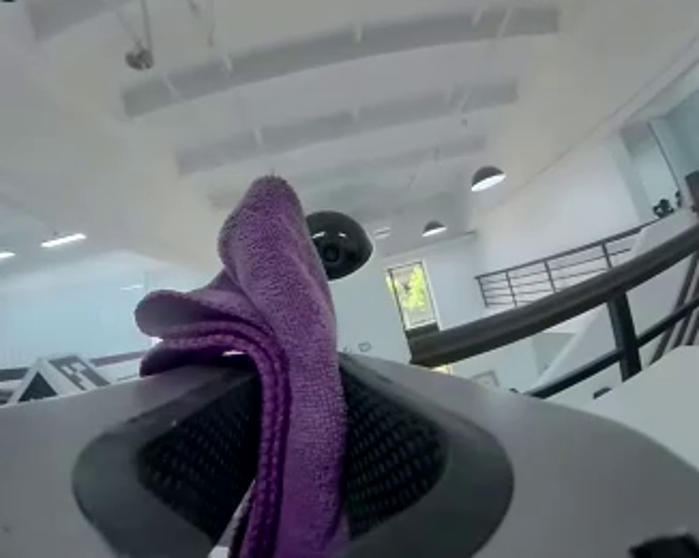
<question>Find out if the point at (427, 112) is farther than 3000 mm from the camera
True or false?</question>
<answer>true</answer>
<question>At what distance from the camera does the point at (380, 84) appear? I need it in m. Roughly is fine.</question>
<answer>approximately 4.14 m</answer>
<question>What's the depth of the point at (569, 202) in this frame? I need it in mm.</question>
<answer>approximately 5215 mm</answer>
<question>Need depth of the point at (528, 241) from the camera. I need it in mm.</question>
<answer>approximately 6754 mm</answer>
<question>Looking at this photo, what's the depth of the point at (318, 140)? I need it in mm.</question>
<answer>approximately 4850 mm</answer>
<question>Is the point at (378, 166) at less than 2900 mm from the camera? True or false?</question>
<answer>false</answer>
